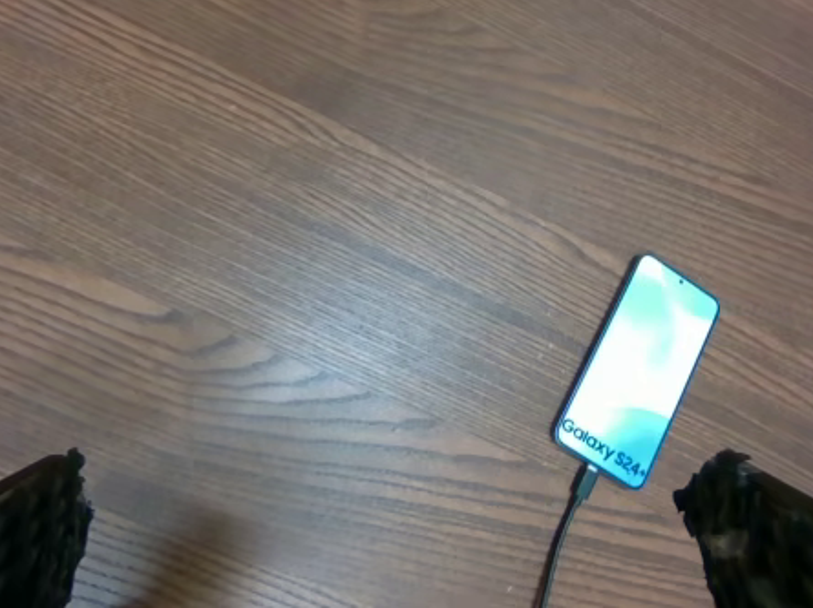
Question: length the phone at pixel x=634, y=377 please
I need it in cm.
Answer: 15.4

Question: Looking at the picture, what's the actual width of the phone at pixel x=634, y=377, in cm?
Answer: 7.7

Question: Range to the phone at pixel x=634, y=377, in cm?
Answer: 42.0

